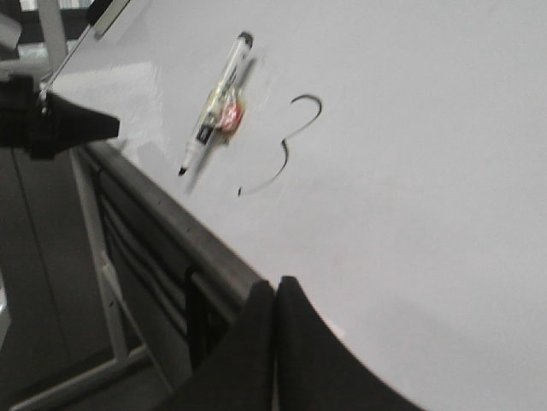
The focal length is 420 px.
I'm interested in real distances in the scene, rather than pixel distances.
line length pixel (50, 108) to pixel (379, 31): 0.31m
depth at pixel (329, 361): 0.07m
d(pixel (388, 291), pixel (111, 149)): 0.42m
Distance (pixel (190, 101), pixel (386, 75)): 0.24m
nearest to cam (pixel (111, 149)|pixel (386, 75)): Pixel (386, 75)
pixel (388, 291) range from camera: 0.22m
